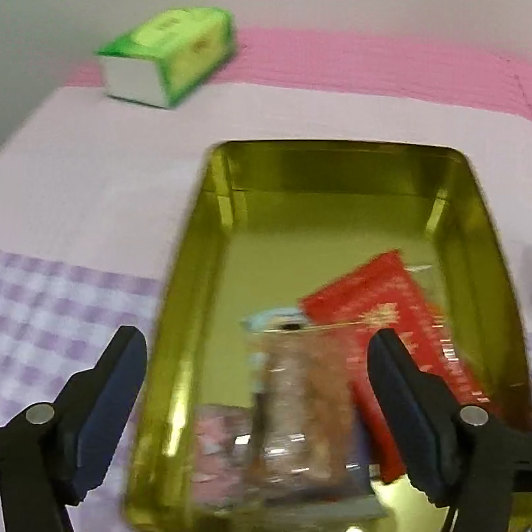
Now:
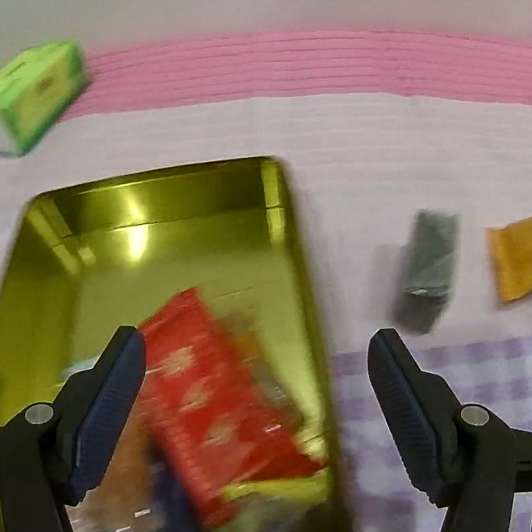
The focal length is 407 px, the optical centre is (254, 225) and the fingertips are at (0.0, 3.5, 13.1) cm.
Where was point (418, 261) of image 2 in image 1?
out of view
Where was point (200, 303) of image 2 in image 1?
[403, 265]
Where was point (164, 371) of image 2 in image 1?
[364, 324]
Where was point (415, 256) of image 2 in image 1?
out of view
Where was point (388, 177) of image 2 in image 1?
[527, 188]
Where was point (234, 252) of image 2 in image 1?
[397, 232]
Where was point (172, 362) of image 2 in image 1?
[374, 315]
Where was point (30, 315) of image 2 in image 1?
[196, 261]
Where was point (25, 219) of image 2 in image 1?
[209, 162]
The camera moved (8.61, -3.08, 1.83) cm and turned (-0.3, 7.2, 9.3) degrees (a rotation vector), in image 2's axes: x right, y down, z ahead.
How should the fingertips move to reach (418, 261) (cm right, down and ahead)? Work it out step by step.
Match in image 1: out of view, so can't triangulate
Depth ≈ 21.4 cm
Right of the camera ≈ 9.2 cm
Down from the camera ≈ 2.0 cm
From the fingertips = (right, down, depth) − fingertips = (9.2, 2.0, 21.4) − (0.0, 3.5, 13.1) = (9.2, -1.5, 8.3) cm
Between the fingers? no
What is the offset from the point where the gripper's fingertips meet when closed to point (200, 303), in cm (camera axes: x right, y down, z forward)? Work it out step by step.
Match in image 1: (403, 265)
Lens distortion: small
Without the rotation = (403, 265) rotated by (0.3, -7.2, -9.3) degrees = (352, 242)
Shift in x = 352 − 200 = 152 px
Pixels from centre = 352 − 254 = 98 px
Depth = (focal length × move right − pixels from centre × move ahead) ÷ shift = (407 × 8.61 − 98 × 1.83) ÷ 152 = (3504.27 − 179.34) ÷ 152 = 3324.93 ÷ 152 = 21.9 cm
Right of the camera ≈ -3.0 cm
Down from the camera ≈ 4.3 cm
From the fingertips = (right, down, depth) − fingertips = (-3.0, 4.3, 21.9) − (0.0, 3.5, 13.1) = (-3.0, 0.8, 8.8) cm
Between the fingers? no
